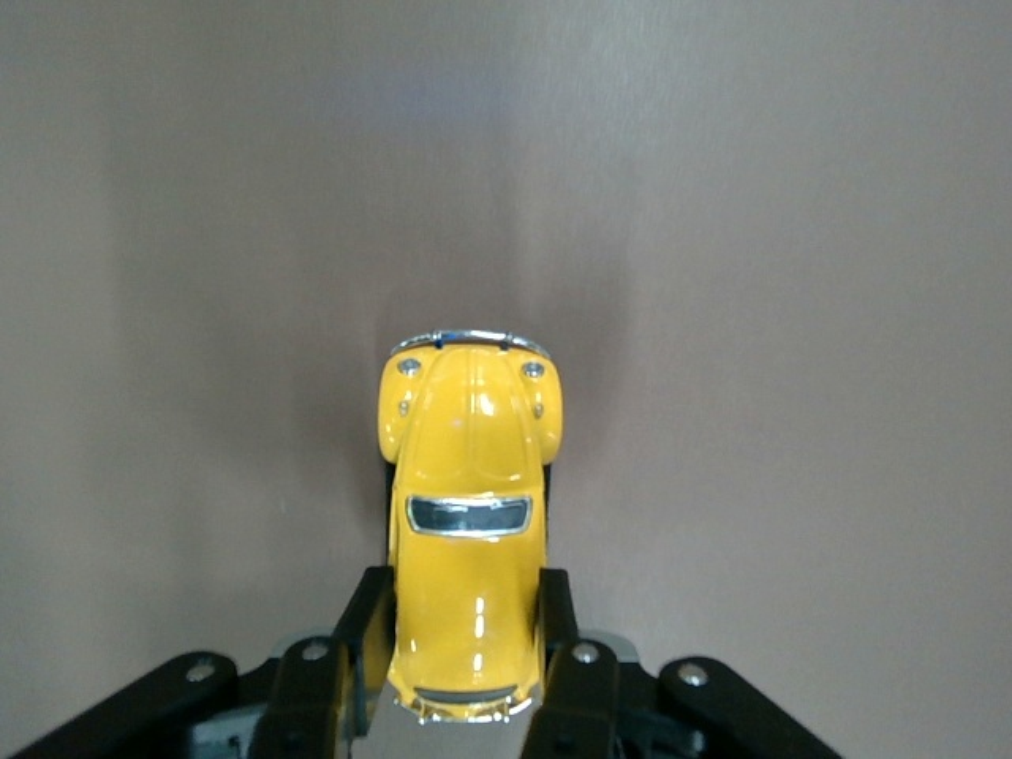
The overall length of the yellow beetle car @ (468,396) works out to 10 cm.
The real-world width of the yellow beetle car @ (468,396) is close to 4 cm.
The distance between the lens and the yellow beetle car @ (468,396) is 14 cm.
